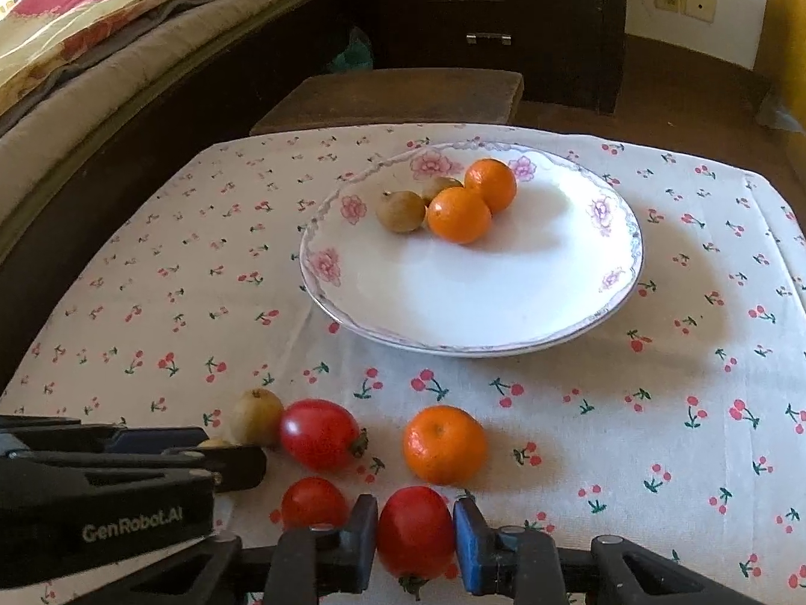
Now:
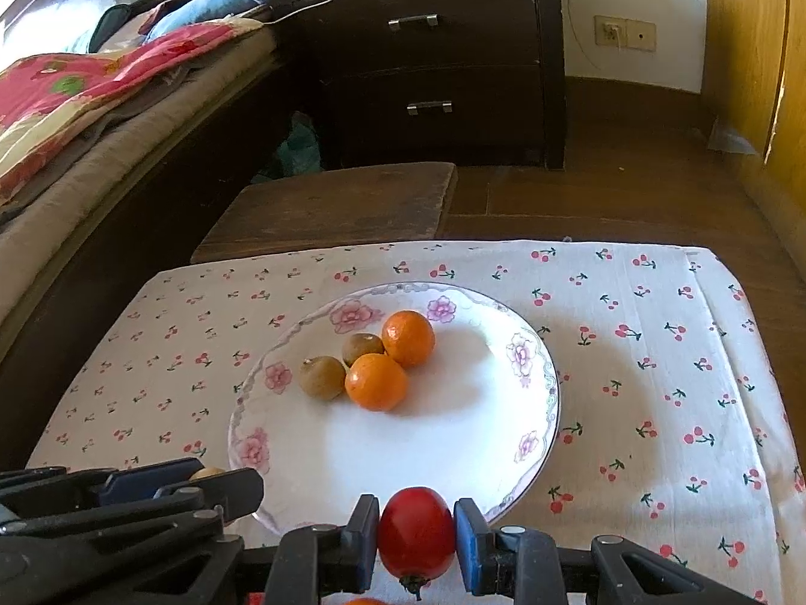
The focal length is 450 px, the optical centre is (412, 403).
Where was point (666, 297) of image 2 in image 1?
[726, 202]
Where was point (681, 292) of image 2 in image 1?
[738, 201]
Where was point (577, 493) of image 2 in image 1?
[655, 338]
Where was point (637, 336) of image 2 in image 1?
[701, 225]
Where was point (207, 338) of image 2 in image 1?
[268, 190]
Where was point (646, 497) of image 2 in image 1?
[720, 351]
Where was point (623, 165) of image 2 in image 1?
[672, 121]
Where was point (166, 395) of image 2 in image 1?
[221, 236]
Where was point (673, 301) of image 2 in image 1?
[733, 207]
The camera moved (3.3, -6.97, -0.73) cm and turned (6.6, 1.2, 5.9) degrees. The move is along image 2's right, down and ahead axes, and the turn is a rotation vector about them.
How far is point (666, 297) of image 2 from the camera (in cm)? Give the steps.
Match in image 1: (726, 202)
Lens distortion: too large to triangulate
Depth: about 28.6 cm
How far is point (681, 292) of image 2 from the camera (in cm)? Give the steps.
Match in image 1: (738, 201)
Lens distortion: too large to triangulate
Depth: about 28.5 cm
